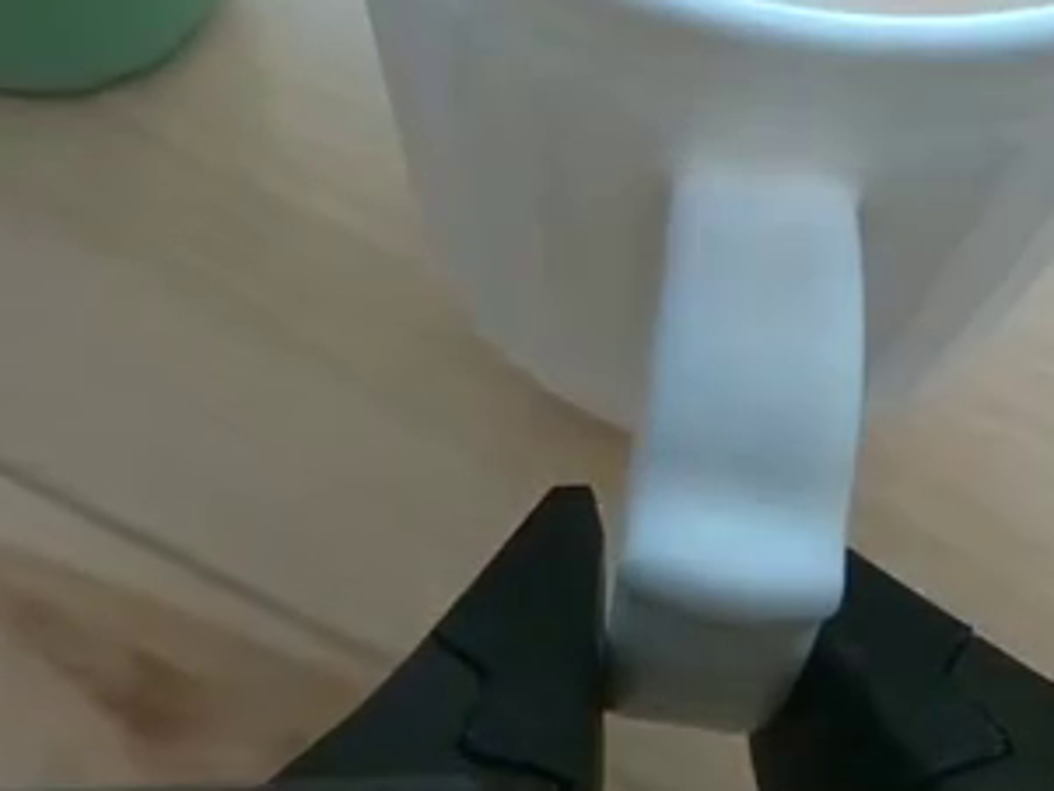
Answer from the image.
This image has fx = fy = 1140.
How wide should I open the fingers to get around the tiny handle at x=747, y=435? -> Just about 1.4 centimeters.
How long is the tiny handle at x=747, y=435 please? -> close to 4.0 centimeters
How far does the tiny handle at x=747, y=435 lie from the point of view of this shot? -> Roughly 7.4 centimeters.
